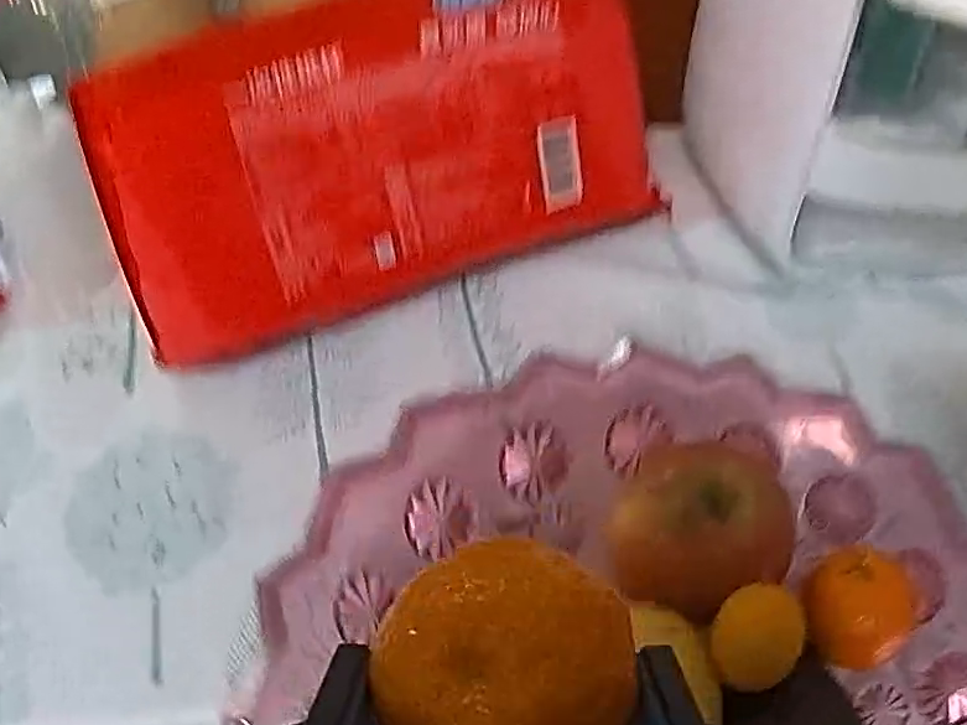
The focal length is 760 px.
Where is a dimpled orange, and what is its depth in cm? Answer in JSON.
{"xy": [507, 651], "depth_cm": 9.9}
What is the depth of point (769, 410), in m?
0.285
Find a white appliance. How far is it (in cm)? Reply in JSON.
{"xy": [932, 8], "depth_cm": 22.2}
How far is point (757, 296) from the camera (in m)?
0.402
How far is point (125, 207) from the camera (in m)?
0.294
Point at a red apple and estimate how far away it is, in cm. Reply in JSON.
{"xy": [698, 522], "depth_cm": 24.2}
